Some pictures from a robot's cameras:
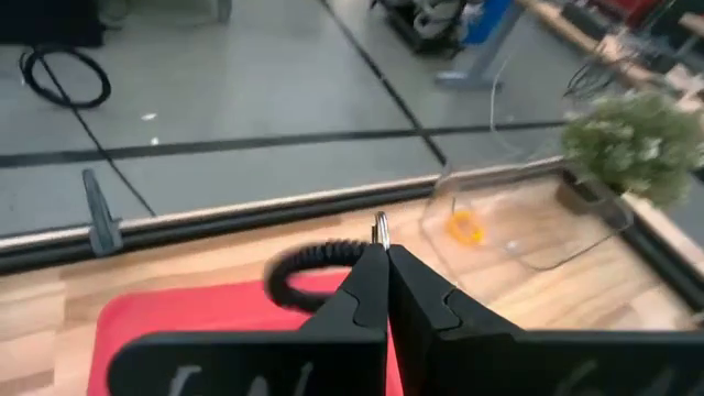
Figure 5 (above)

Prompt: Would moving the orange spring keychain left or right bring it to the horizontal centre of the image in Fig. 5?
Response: left

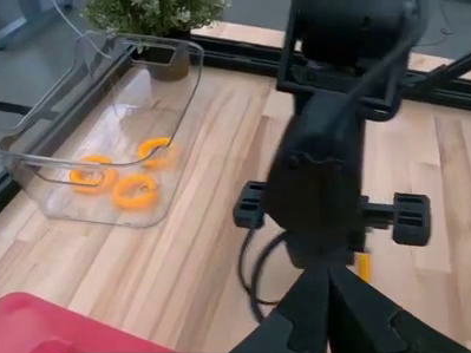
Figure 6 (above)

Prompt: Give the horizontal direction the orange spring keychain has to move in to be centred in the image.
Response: right

